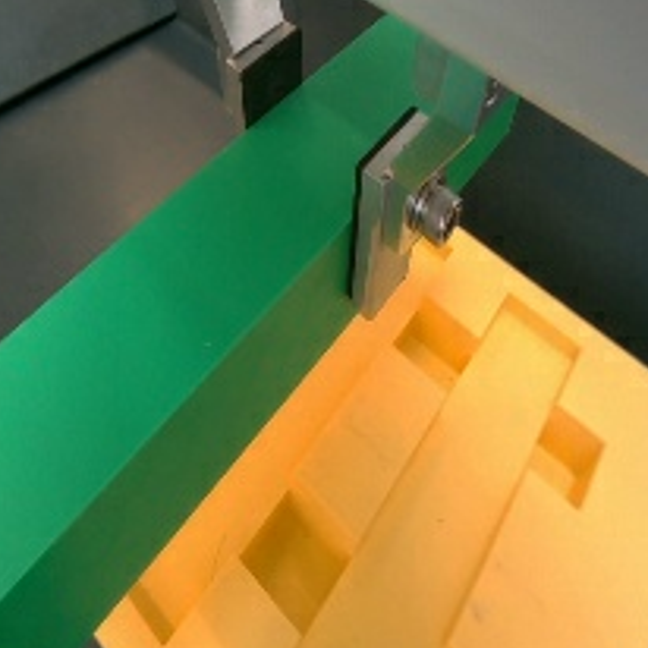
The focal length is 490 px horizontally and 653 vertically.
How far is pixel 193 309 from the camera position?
0.103 m

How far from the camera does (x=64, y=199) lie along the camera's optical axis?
32.8 centimetres

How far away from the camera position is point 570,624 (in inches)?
7.17

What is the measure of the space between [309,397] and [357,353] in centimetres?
3.1

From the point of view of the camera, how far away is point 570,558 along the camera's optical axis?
19.5cm

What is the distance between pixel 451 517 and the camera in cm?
20.7

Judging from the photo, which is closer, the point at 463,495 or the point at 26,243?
the point at 463,495

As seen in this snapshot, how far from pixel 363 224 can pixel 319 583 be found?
12.9 cm

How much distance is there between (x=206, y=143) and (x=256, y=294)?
0.300 m

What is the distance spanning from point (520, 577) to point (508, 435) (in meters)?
0.054

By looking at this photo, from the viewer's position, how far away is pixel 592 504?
0.207m

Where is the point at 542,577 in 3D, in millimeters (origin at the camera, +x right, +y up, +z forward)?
(83, -72, 189)

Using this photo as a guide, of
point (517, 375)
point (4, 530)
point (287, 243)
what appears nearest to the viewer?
point (4, 530)

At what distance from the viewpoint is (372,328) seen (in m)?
0.250

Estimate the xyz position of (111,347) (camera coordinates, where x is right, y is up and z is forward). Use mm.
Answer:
(-44, -4, 98)

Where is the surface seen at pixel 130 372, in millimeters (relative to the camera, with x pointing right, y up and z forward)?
(-39, -7, 96)

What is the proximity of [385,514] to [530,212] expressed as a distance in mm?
198

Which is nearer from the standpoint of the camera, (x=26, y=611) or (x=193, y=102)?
(x=26, y=611)

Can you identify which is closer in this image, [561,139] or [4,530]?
[4,530]

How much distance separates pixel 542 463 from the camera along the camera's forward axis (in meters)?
0.243

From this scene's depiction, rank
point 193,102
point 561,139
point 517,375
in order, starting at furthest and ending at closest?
1. point 193,102
2. point 561,139
3. point 517,375

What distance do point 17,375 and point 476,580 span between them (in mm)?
164

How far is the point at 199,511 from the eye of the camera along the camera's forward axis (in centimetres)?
19.4
